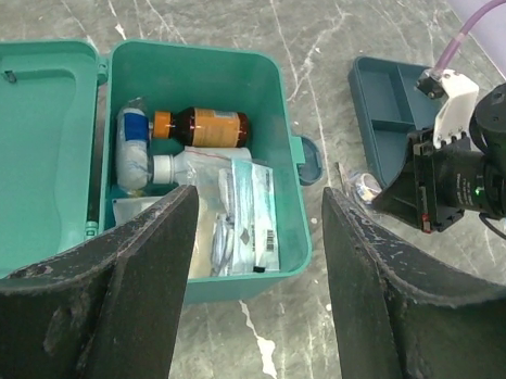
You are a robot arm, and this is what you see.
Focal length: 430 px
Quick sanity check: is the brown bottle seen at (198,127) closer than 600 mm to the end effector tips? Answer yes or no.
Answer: yes
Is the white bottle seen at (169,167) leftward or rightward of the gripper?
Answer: left
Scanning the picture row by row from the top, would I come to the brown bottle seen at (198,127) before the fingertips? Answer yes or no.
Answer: yes
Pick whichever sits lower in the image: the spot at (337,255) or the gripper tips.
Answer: the spot at (337,255)
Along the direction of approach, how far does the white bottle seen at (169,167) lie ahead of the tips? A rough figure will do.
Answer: 17 cm
